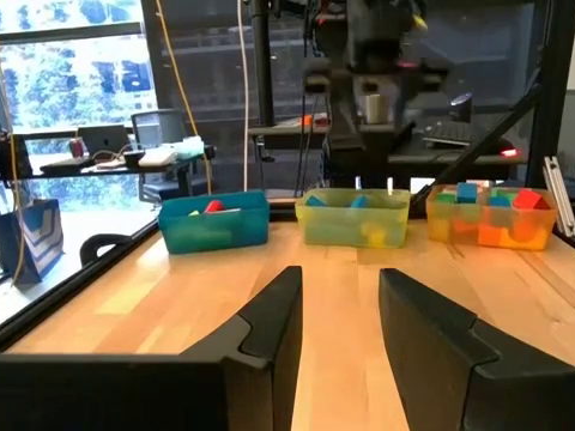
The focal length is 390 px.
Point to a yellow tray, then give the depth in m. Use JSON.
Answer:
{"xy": [353, 220], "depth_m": 0.619}

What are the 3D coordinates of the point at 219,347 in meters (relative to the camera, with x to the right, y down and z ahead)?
(-0.011, 0.021, 0.062)

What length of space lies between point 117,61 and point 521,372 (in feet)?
12.16

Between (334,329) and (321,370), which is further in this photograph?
(334,329)

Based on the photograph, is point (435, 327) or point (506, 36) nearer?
point (435, 327)

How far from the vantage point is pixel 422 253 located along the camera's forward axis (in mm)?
594

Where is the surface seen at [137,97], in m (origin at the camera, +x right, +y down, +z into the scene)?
(-1.263, -0.993, 3.295)

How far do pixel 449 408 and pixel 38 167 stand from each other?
2717 millimetres

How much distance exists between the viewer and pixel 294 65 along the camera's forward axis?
9.440 feet

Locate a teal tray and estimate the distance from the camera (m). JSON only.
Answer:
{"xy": [213, 224], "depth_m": 0.641}

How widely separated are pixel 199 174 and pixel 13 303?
4.541 feet

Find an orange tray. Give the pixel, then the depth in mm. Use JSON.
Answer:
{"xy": [498, 224], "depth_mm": 578}

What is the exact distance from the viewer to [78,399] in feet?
0.12

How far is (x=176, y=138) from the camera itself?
3.29m

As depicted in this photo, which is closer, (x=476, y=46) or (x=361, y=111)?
(x=361, y=111)

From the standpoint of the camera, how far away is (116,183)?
10.798 ft

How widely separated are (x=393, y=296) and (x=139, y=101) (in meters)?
3.59

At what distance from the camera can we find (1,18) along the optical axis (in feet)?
10.34

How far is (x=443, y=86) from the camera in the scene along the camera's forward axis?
0.49m

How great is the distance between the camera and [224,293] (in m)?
0.51
